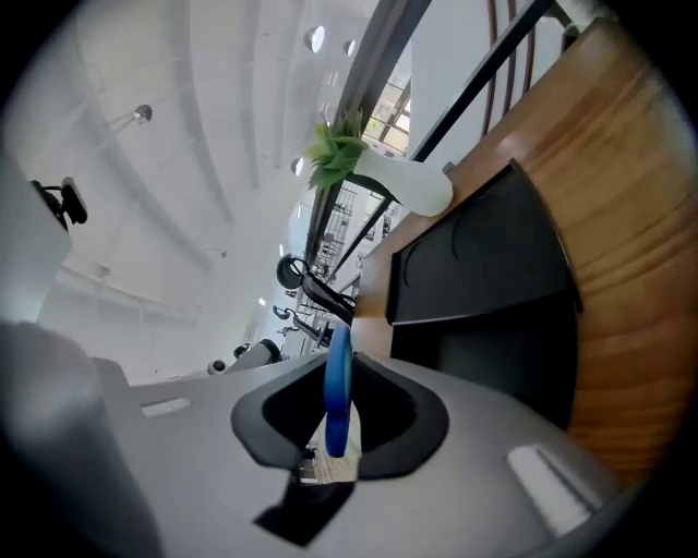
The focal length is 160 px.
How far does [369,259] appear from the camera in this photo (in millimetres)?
725

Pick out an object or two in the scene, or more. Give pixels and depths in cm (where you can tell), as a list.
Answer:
- blue handle [340,381]
- container [480,273]: 14.3 cm

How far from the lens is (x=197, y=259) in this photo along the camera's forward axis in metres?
3.441

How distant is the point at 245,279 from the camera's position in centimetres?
475.6

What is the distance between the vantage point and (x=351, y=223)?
6.044 meters

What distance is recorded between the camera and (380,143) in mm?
5326

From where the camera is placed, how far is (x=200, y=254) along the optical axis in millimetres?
3429

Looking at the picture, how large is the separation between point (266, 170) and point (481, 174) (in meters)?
6.302

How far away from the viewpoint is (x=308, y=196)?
212.85 inches

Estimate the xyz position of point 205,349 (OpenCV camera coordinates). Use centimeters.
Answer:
(-427.6, 222.6, 392.5)

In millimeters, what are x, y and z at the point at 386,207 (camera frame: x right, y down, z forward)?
(150, -253, 571)

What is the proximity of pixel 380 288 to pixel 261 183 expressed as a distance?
6.035m

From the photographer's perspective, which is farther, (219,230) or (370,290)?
(219,230)

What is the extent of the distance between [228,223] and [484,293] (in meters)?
5.763

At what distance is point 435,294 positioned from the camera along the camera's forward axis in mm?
199

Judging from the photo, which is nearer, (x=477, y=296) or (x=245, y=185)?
(x=477, y=296)

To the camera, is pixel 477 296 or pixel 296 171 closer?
pixel 477 296

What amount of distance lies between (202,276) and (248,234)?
1.868 metres
